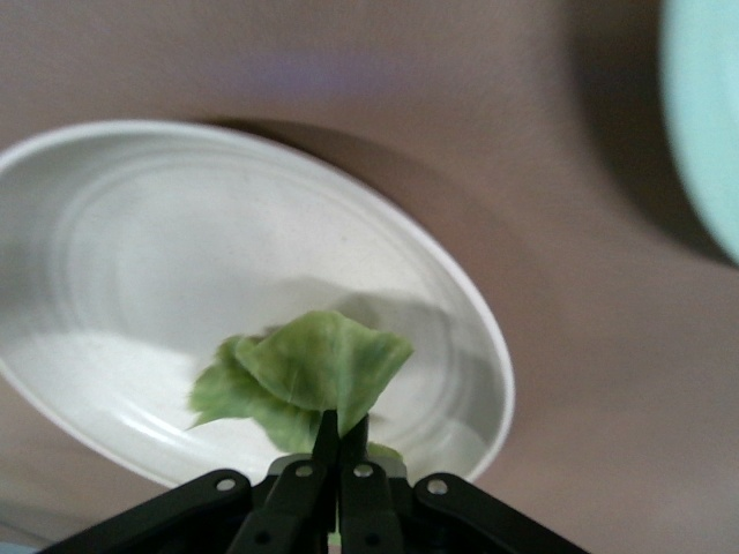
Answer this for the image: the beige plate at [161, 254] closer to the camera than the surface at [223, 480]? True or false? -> false
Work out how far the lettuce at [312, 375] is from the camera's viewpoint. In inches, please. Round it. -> Close to 6 inches.
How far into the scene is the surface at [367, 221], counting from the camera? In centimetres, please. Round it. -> Looks like 13 centimetres.
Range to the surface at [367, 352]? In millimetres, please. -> Roughly 147 millimetres from the viewpoint.
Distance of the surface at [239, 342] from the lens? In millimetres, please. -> Maybe 172 millimetres.
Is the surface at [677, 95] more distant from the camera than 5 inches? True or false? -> false
